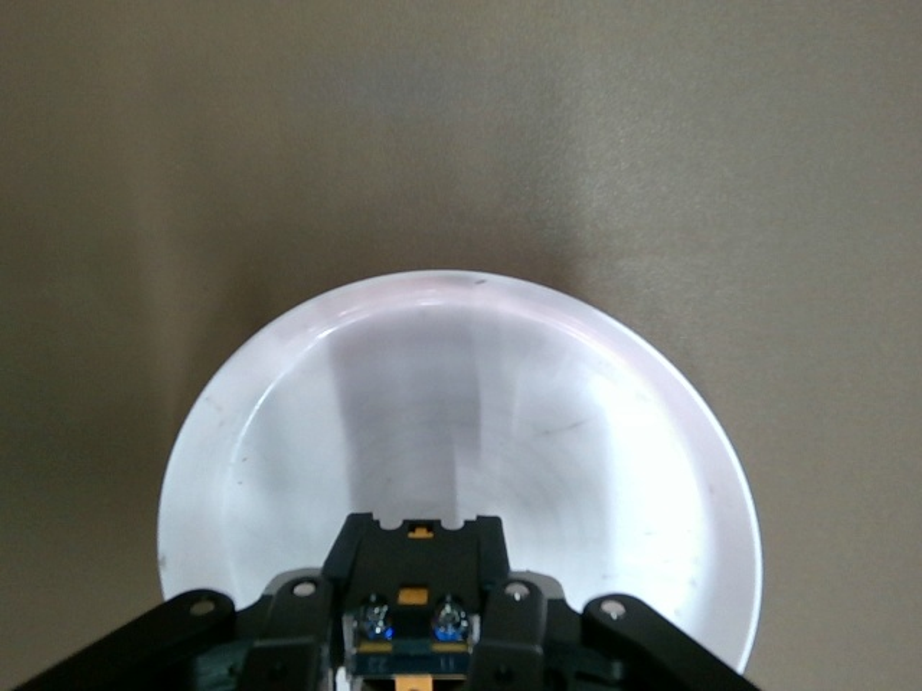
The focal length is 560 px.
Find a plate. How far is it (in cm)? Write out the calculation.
Location: (453, 396)
Endpoints: (187, 418), (749, 489)
Size in the image = √((749 - 187)² + (489 - 418)²) = 566 px
Physical size ≈ 17.1 cm
Distance from the camera = focal length × physical size / size in the image = 560 × 17.1 / 566 = 16.9 cm
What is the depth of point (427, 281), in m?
0.162
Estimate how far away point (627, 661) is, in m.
0.098
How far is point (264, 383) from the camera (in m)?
0.177
